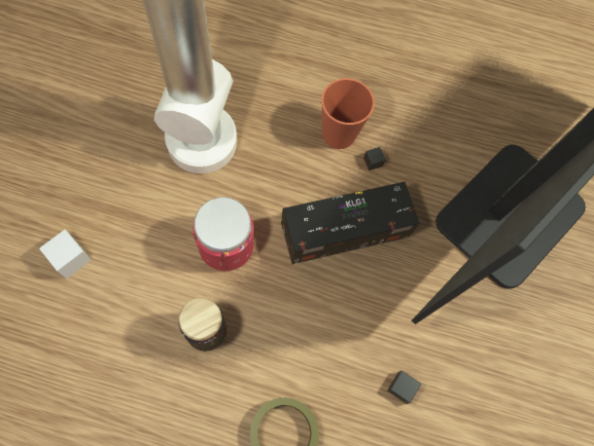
How far does the box seen at (348, 222) sit from the block seen at (403, 387)?
(a) 505 mm
(b) 254 mm
-> (b) 254 mm
From where the camera stands, is the surface at (186, 289) or the jar seen at (202, 323) closer?
(a) the jar seen at (202, 323)
(b) the surface at (186, 289)
-> (a) the jar seen at (202, 323)
Find out if the monitor seen at (511, 163) is farther than 2400 mm from the camera
(a) Yes
(b) No
-> (b) No
the depth at the box seen at (348, 222)?
(a) 1733 mm
(b) 863 mm
(c) 3482 mm
-> (b) 863 mm
